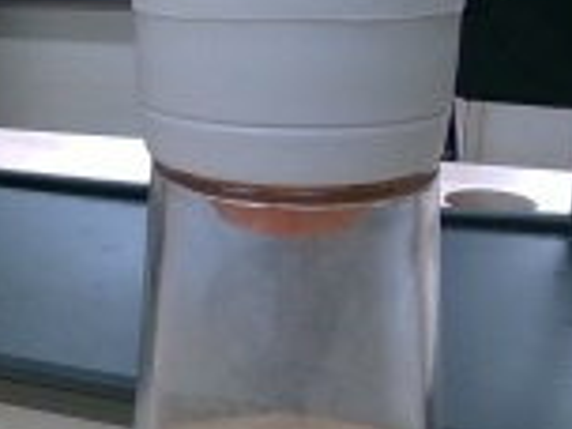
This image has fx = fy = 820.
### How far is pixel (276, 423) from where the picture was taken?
Roughly 150 mm.

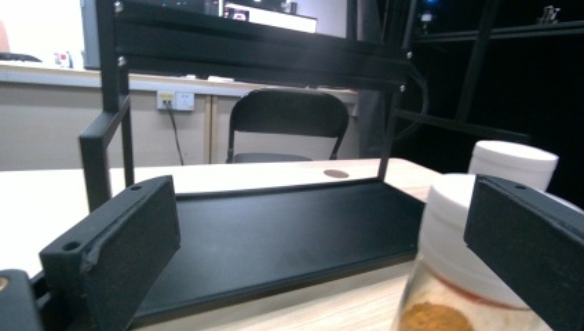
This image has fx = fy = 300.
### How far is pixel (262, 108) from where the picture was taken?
Roughly 1082 mm.

